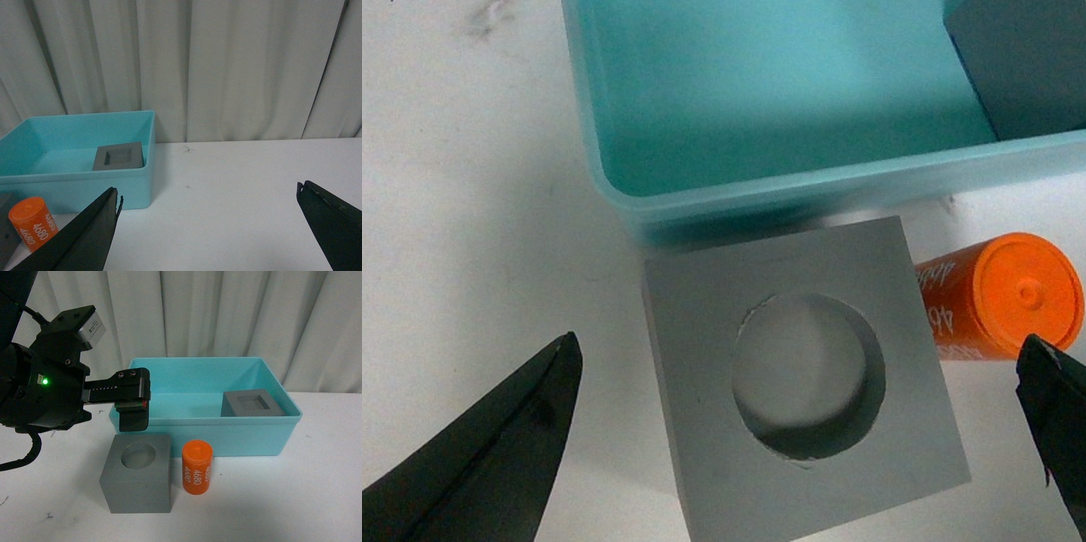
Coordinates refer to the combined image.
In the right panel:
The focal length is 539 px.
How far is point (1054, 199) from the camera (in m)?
0.290
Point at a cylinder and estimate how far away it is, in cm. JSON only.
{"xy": [1003, 302], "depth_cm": 18.5}
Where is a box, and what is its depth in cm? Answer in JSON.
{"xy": [767, 58], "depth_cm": 27.8}
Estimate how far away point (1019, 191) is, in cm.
28.7
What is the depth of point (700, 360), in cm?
15.9
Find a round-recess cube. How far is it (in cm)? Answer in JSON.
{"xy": [806, 378], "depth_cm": 16.9}
